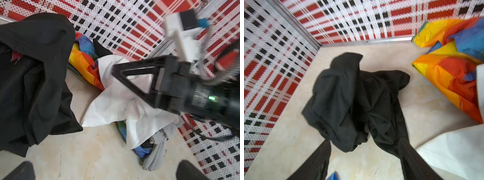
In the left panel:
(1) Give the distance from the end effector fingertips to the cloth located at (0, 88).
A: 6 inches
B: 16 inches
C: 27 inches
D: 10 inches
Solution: A
